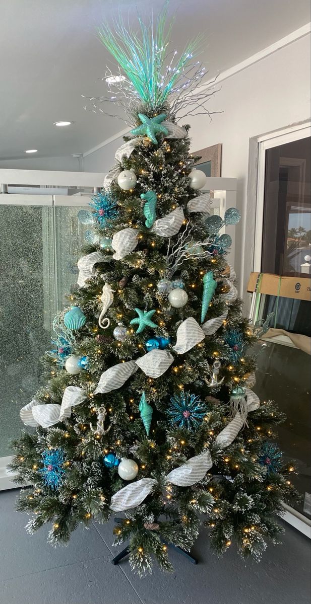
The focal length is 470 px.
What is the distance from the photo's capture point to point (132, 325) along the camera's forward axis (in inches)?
60.4

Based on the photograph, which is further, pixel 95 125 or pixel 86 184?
pixel 95 125

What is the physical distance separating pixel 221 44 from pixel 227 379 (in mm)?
1631

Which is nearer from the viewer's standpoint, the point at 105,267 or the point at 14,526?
the point at 105,267

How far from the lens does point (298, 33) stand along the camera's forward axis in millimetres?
2025

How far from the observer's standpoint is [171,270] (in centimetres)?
154

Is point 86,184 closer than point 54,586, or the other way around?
point 54,586

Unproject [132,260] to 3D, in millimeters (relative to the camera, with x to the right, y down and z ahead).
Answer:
(-73, -132, 1504)

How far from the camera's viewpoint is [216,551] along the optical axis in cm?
150

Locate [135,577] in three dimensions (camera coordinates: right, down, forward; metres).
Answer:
(-0.08, 1.06, 1.80)

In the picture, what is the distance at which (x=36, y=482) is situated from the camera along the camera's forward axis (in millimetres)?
1609

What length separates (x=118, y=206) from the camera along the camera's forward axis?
1590 millimetres

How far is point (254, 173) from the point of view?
245 centimetres

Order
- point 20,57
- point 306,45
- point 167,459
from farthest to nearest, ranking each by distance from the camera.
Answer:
point 20,57, point 306,45, point 167,459

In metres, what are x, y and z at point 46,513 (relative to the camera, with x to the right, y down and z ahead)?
(-0.35, 0.67, 1.49)

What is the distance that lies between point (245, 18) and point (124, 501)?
1945 mm

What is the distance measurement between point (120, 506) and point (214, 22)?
1976 mm

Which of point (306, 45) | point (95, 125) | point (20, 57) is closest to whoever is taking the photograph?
point (306, 45)

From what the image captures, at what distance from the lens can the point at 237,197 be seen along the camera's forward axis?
254 centimetres

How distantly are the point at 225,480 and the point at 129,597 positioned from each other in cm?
57

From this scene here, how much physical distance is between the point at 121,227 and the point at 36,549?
4.58 ft

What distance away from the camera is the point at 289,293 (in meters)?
2.20

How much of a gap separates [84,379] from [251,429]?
64cm
